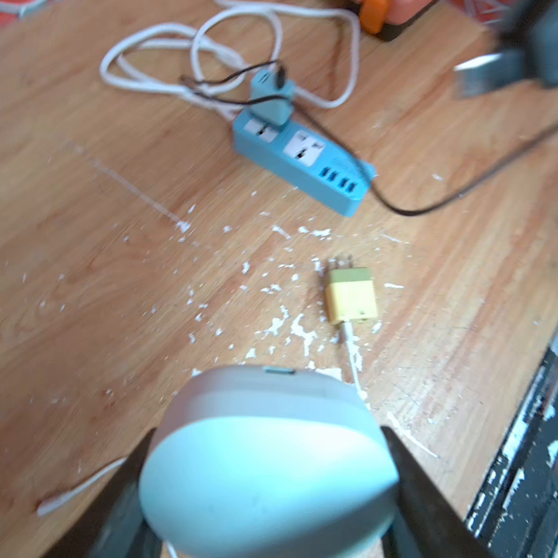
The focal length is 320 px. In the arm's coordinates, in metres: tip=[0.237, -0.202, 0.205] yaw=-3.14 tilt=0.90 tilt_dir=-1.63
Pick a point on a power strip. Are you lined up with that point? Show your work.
Power strip: at (302, 158)
Where the gripper would land if lowered straight down: (270, 444)
Offset right in the image ~ 0.045 m
Offset up in the image ~ 0.240 m
Image right, in the arm's axes = (cos(yaw), sin(yaw)) = (cos(-3.14), sin(-3.14)) = (-1.000, -0.002)
Image up, in the arm's axes = (-sin(yaw), cos(yaw)) = (0.002, -1.000)
Move = offset right * image right + offset up * image up = 0.045 * (-1.000, -0.002) + 0.240 * (0.002, -1.000) = (-0.045, -0.240) m
Goal = tip + move = (0.237, -0.202) + (-0.045, -0.240) = (0.192, -0.442) m
Length of the move = sqrt((-0.045)**2 + (-0.240)**2) = 0.244 m
Lined up (within 0.02 m)? 0.244 >= 0.02, so no
